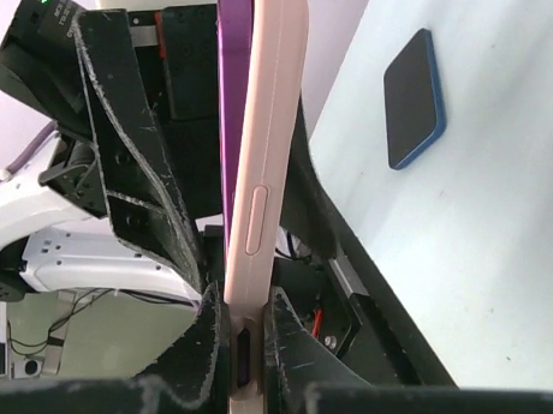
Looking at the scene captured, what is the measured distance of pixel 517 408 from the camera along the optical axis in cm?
3.3

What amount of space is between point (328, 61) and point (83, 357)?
711 millimetres

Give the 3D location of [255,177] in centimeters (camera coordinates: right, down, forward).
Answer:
(-0.5, -0.7, 10.8)

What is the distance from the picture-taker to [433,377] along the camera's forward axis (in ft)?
1.154

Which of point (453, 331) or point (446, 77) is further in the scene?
point (446, 77)

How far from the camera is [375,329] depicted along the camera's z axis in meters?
0.434

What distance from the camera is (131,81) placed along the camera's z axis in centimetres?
19.0

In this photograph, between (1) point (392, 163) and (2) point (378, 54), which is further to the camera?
(2) point (378, 54)

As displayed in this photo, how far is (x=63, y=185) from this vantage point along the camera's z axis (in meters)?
0.350

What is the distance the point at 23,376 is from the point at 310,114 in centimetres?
71.6

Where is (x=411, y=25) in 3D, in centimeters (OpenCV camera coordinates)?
(14.9, -20.1, 54.1)

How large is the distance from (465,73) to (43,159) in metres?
0.364

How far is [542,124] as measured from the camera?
32.4 centimetres

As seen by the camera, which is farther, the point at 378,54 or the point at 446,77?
the point at 378,54

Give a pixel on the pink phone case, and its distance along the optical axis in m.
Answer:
[267,129], 0.104 m

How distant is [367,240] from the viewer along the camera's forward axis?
496mm

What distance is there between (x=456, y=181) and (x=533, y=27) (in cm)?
12.3

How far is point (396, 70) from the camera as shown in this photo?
527 mm
